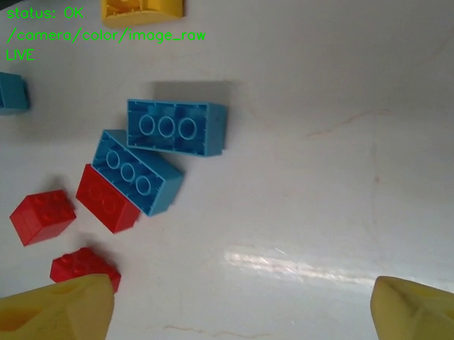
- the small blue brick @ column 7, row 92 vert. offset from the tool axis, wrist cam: Up 2 cm
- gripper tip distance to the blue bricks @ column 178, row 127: 12 cm
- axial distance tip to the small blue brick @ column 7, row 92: 21 cm
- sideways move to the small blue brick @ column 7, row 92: Left 21 cm
